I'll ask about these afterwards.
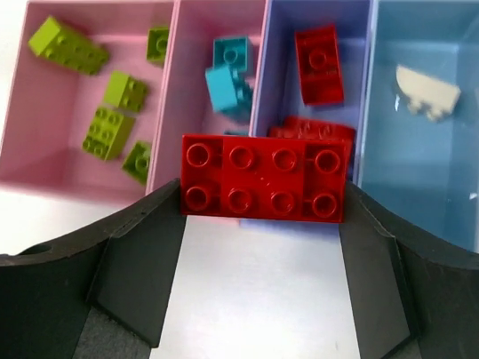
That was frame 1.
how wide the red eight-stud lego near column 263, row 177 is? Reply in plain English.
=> Around 1.2 inches, I'd say.
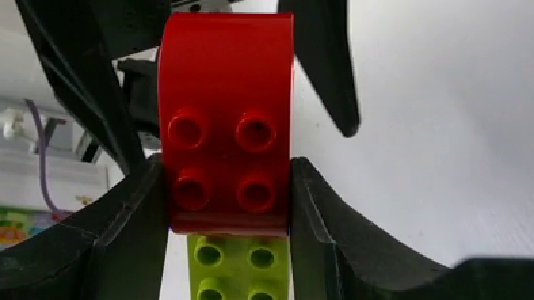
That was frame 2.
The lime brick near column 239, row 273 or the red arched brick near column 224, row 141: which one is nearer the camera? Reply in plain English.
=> The nearer one is the red arched brick.
